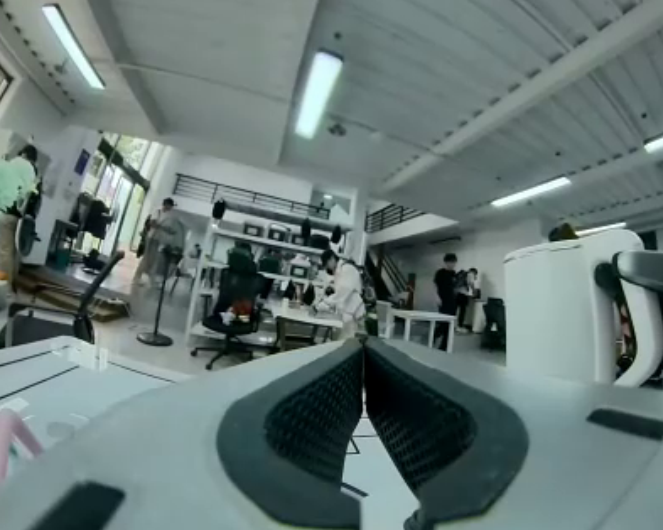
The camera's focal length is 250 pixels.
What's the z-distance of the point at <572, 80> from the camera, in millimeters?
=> 1142 millimetres
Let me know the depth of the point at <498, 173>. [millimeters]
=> 3063 millimetres
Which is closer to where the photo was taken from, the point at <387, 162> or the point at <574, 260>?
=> the point at <574, 260>
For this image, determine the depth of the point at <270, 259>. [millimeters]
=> 3164 millimetres
